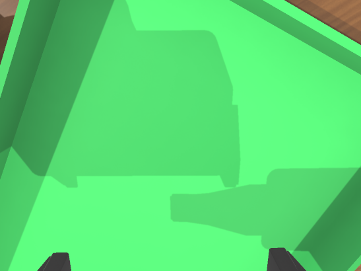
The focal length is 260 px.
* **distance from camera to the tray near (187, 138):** 6.1 inches
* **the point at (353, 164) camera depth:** 6.5 inches
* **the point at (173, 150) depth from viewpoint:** 6.2 inches
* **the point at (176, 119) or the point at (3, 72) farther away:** the point at (176, 119)
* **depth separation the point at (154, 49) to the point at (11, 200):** 1.1 inches
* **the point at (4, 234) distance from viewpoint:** 6.8 inches
